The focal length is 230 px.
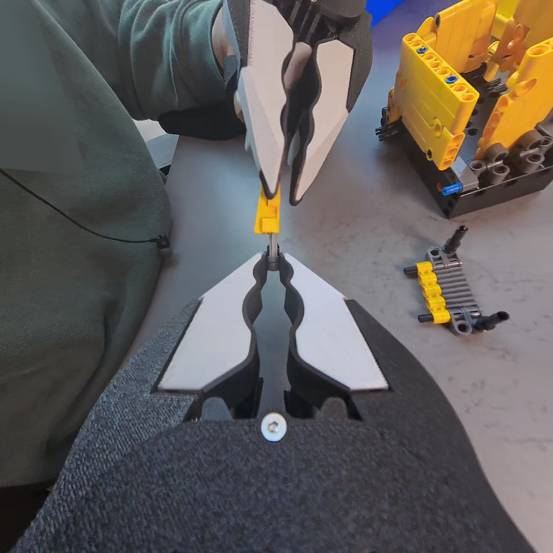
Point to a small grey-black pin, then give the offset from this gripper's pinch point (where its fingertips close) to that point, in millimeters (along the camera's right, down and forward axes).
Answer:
(272, 250), offset (-2, -1, -13)

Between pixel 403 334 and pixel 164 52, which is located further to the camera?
pixel 164 52

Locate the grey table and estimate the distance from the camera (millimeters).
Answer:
(344,224), 186 millimeters

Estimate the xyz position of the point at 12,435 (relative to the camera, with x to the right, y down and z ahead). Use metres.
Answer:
(-0.180, 0.108, 0.158)

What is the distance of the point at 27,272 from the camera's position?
15.4 centimetres

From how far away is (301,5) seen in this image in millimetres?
133

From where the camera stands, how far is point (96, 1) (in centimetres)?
23.7

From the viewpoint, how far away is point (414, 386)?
2.52 inches

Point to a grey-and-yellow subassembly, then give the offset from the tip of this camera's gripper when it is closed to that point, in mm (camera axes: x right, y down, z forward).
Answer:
(448, 289), offset (104, 22, -13)

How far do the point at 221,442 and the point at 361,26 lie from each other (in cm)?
22.4

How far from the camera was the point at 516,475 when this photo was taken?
0.108m

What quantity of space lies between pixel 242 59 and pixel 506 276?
0.629 feet

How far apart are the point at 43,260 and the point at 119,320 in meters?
0.068

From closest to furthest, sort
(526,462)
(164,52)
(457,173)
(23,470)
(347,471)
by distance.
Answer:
1. (347,471)
2. (526,462)
3. (457,173)
4. (23,470)
5. (164,52)

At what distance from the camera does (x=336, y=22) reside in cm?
14.0

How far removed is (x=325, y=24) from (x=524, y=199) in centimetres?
16.7

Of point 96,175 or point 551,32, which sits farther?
point 96,175

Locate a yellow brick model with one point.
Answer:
(467, 98)

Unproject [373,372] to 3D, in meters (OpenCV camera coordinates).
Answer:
(0.028, 0.028, 0.067)

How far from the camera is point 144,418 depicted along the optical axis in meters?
0.056

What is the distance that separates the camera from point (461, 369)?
0.129 m
